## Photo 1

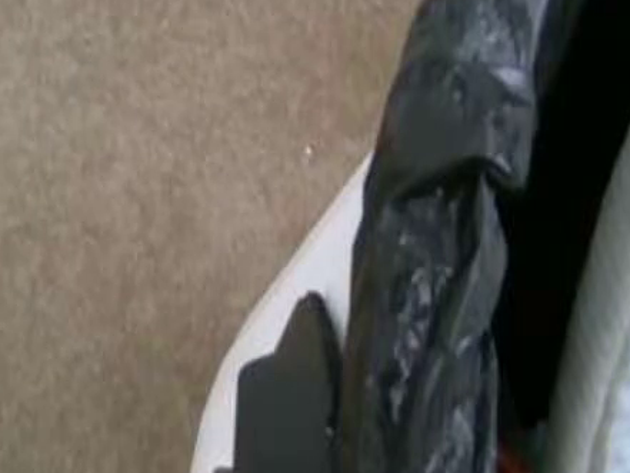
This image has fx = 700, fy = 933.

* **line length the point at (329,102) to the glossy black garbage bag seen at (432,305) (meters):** 0.52
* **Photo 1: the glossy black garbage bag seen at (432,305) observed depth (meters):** 0.09
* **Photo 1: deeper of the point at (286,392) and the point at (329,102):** point at (329,102)
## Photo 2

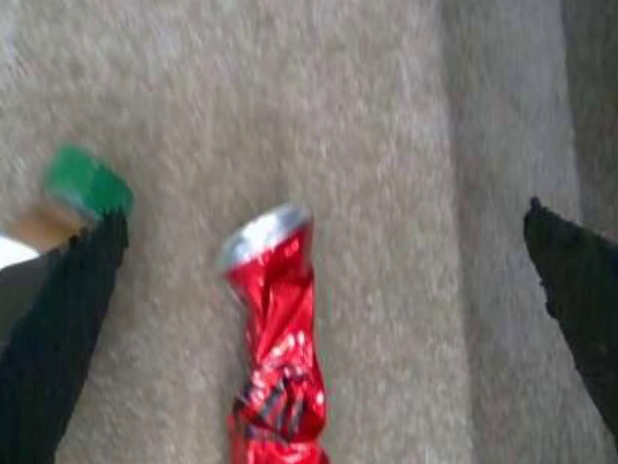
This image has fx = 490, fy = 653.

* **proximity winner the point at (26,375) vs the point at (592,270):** point at (26,375)
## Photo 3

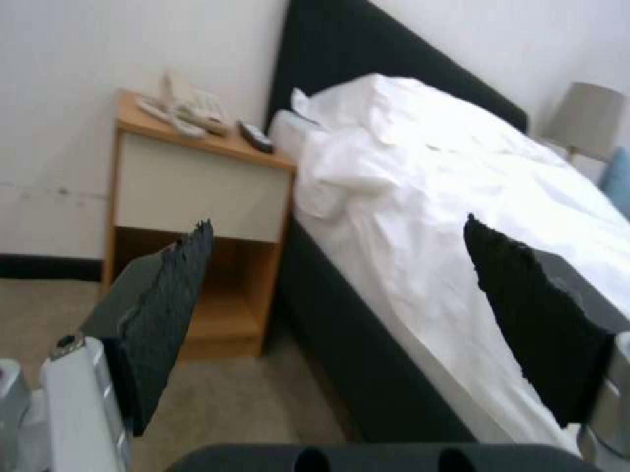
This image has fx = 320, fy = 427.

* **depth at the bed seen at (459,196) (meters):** 0.51
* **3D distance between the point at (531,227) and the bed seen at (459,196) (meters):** 0.11
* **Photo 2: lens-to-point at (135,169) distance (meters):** 0.28
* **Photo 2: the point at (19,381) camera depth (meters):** 0.08
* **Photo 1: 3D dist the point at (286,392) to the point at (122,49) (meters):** 0.47
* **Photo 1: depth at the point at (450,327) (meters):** 0.09
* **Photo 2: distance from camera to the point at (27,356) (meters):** 0.08
